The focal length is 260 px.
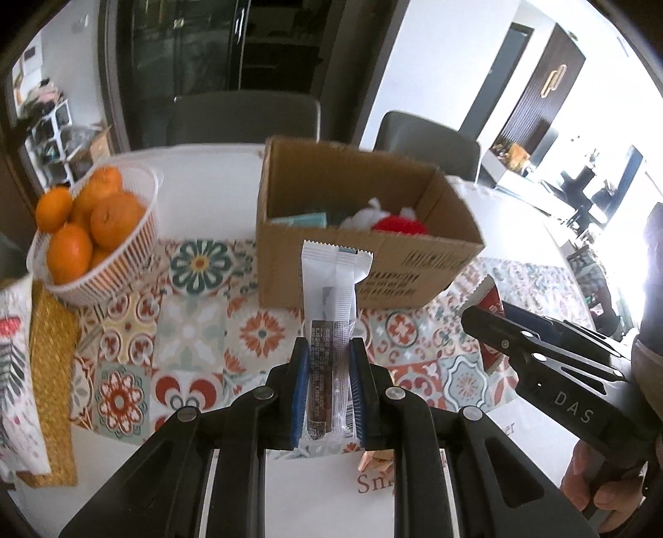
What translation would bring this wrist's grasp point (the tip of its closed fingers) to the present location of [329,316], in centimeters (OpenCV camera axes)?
(0.1, -1.9, -1.7)

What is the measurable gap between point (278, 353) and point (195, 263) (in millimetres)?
175

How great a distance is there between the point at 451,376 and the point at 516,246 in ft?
1.48

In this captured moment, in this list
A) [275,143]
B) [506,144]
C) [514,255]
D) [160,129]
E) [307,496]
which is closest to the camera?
[307,496]

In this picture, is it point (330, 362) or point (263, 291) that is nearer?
point (330, 362)

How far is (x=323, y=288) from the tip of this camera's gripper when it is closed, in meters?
0.04

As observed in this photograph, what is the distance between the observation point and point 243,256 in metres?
0.35

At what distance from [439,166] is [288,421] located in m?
0.78

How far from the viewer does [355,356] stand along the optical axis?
103 mm

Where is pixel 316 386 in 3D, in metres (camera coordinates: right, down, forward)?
(-0.006, 0.050, 0.114)

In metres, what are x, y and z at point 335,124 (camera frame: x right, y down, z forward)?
(0.045, -1.035, 1.449)

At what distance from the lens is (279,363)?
282 mm

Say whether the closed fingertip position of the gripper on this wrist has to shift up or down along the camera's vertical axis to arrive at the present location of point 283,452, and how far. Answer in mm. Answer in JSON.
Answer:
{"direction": "down", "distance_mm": 151}

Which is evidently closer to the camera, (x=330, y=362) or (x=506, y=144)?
(x=330, y=362)

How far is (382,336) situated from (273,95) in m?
0.55

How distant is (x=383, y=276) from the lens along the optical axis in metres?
0.27

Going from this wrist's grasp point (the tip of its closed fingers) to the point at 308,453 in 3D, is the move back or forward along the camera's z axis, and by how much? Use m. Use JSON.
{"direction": "forward", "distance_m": 0.103}

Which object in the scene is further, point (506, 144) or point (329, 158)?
point (506, 144)

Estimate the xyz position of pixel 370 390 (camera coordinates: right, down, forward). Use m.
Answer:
(0.015, 0.038, 0.082)

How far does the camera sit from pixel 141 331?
25.8 cm

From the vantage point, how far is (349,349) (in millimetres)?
114

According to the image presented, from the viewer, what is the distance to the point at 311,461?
0.751 feet

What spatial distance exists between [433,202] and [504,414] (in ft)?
1.16

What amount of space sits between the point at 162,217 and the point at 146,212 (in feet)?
0.34

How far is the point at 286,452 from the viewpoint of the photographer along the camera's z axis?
22.9cm

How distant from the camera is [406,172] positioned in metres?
0.32

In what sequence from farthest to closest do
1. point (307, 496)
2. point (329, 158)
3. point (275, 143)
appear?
point (329, 158)
point (275, 143)
point (307, 496)
